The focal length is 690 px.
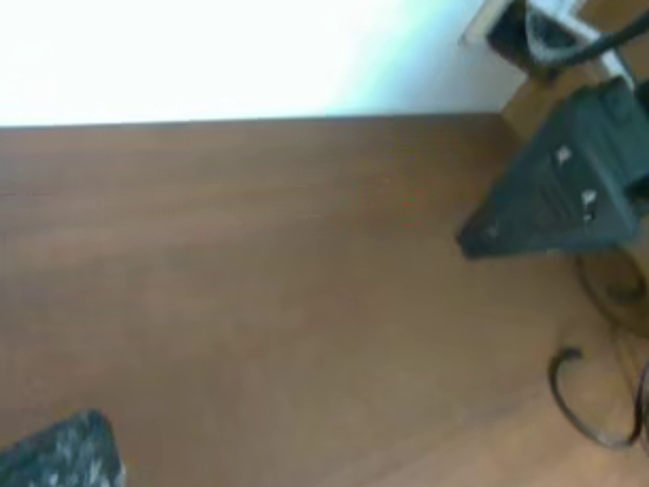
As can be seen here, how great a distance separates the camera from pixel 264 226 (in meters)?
0.70

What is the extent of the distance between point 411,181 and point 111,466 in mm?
789

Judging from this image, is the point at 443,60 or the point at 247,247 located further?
the point at 443,60

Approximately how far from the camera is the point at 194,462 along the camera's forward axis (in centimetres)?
51.8

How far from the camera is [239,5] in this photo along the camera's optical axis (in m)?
0.66

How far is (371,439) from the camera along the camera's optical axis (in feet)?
1.94

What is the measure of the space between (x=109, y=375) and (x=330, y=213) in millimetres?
302

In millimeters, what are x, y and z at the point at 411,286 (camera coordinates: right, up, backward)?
(95, -46, -741)

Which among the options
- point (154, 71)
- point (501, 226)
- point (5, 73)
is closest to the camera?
point (501, 226)

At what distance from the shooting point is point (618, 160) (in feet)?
0.93

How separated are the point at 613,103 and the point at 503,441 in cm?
44.9

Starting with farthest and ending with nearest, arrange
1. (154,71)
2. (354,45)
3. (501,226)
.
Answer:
1. (354,45)
2. (154,71)
3. (501,226)

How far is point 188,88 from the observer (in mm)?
713

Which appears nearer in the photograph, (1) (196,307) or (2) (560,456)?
(1) (196,307)

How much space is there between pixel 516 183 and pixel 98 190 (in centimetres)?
44.0

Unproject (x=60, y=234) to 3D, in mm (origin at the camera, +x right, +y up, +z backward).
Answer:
(-203, 8, -596)

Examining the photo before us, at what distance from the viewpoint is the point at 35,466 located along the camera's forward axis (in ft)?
0.28

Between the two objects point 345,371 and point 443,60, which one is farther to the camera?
point 443,60

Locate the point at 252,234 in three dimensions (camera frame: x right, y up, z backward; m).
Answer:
(-0.065, 0.009, -0.687)

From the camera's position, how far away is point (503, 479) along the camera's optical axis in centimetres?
62.5

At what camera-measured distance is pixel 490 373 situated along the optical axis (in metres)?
0.71

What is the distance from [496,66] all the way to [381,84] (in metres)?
0.22

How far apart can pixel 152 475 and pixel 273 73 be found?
1.405 ft
